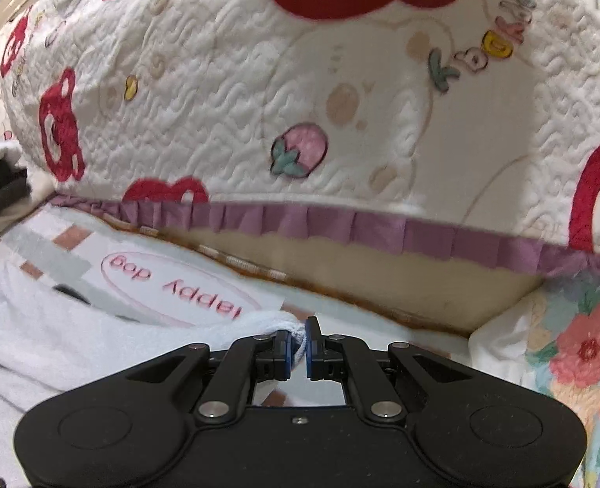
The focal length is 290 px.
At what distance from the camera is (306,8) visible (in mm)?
250

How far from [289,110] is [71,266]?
0.398 metres

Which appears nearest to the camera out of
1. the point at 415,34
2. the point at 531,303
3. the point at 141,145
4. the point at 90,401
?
the point at 90,401

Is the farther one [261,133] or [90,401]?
[261,133]

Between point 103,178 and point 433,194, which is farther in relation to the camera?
point 103,178

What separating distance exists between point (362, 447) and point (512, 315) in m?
0.427

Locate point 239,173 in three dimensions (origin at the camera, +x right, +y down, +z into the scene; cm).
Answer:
(-7.9, -9.3, 36.9)

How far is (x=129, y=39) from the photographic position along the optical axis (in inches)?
11.90

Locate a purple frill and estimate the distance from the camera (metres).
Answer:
(381,226), 0.335 metres

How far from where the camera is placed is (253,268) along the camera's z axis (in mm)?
439

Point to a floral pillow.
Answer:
(569, 352)

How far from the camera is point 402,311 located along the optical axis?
0.408 m

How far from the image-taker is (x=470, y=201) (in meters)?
0.287

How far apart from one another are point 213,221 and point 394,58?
32.3 centimetres

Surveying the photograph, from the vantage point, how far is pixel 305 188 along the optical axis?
353mm

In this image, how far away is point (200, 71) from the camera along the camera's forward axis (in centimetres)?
31.3

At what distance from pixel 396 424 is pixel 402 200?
11.61 inches

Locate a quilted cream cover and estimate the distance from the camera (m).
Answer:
[264, 85], 0.306 m

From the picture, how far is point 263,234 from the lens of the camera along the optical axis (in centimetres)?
40.9

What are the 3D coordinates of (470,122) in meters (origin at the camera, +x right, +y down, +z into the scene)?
(0.181, -0.132, 0.255)
